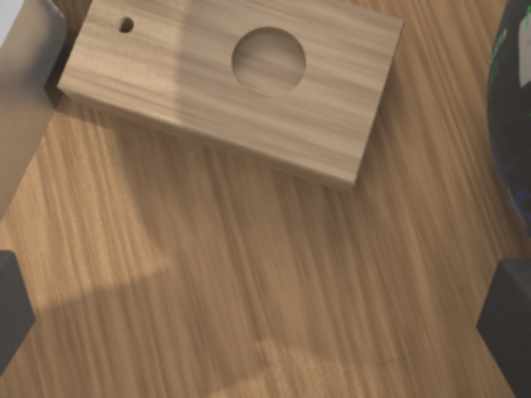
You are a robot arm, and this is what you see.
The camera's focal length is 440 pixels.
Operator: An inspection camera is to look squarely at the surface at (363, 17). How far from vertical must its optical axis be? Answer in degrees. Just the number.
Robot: 0
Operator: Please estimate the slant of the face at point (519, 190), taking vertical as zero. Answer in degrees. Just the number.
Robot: 14
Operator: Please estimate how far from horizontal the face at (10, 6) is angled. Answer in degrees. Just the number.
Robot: 0
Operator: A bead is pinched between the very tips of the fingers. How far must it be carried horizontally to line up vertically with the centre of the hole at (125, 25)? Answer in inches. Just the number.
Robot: 3
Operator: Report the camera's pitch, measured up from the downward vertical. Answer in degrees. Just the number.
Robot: 7
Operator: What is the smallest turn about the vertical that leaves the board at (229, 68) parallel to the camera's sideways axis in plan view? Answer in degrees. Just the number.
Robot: 18
